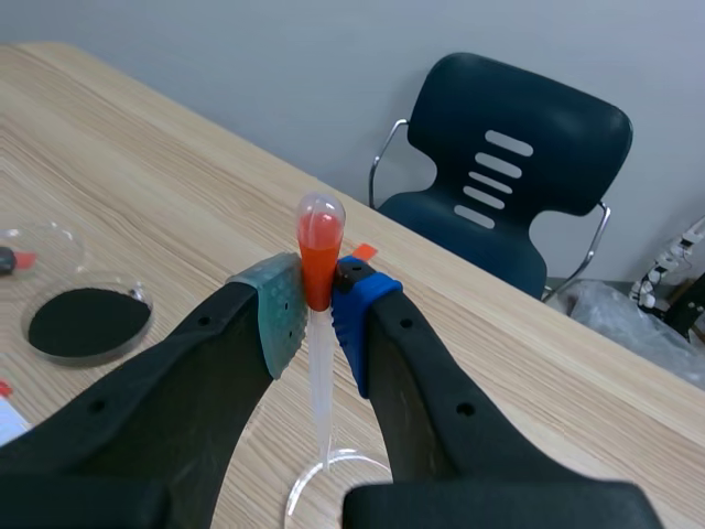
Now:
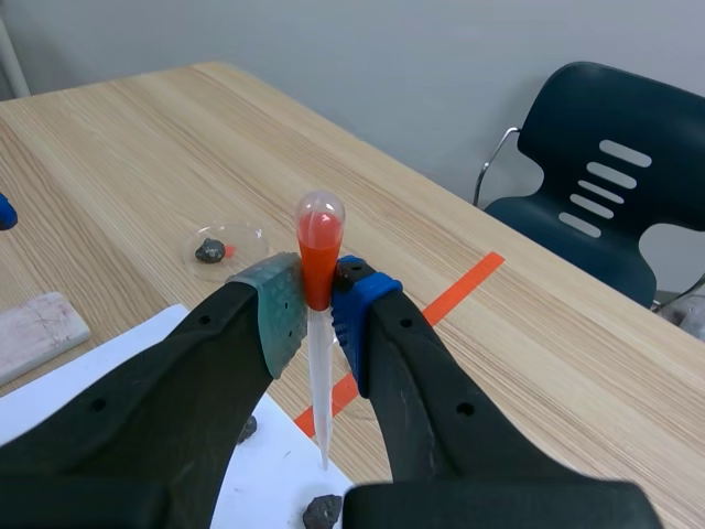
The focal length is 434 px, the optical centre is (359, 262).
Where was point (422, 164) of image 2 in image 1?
[314, 162]
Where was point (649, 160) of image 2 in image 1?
[531, 149]
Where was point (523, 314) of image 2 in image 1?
hidden
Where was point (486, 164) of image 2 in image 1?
[376, 158]
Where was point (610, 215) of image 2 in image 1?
[501, 205]
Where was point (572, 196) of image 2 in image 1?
[465, 188]
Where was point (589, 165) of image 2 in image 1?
[477, 156]
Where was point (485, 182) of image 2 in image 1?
[377, 177]
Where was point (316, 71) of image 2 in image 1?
[189, 61]
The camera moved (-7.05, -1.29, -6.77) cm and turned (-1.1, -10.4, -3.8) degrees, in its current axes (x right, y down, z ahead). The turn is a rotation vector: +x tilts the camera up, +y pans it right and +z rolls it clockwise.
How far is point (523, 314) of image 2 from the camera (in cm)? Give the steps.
Same point in image 1: hidden, so can't triangulate
Depth ≈ 46.5 cm
